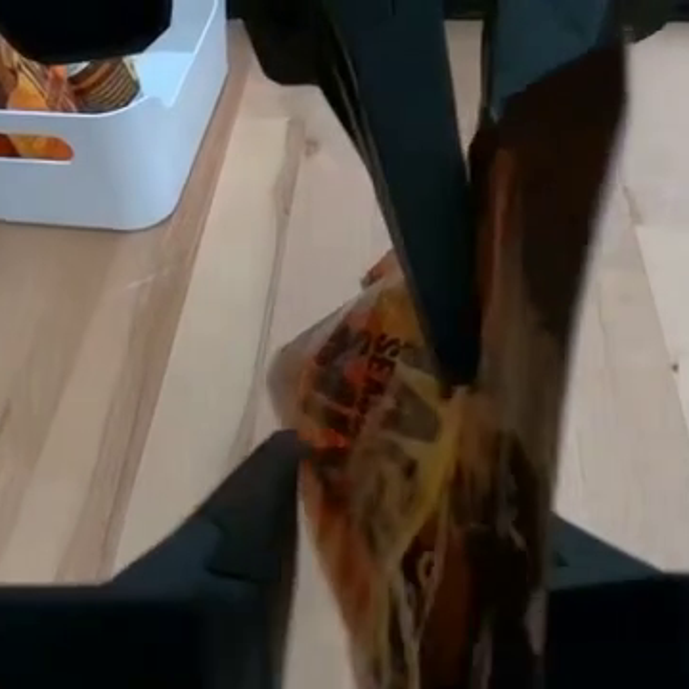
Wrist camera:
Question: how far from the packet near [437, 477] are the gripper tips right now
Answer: 3 centimetres.

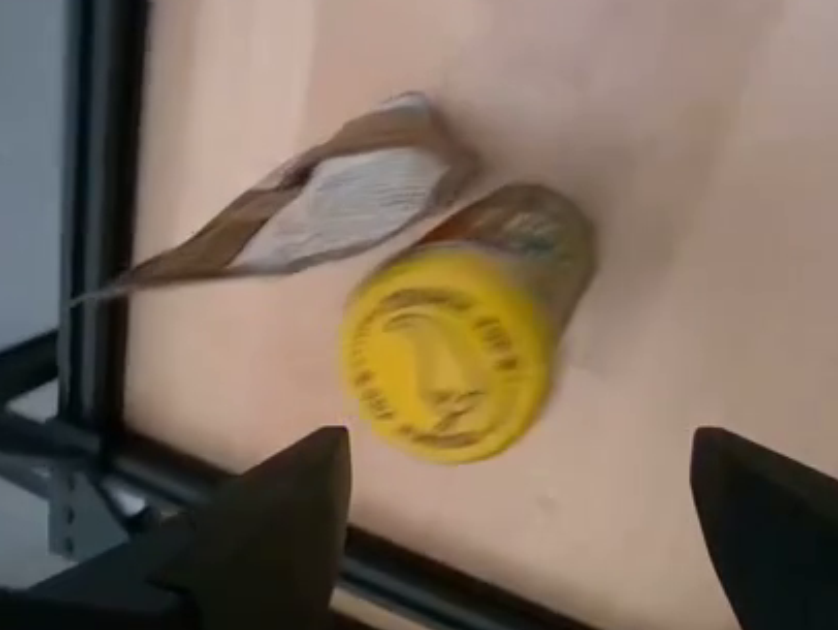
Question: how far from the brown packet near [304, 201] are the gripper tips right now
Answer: 9 centimetres.

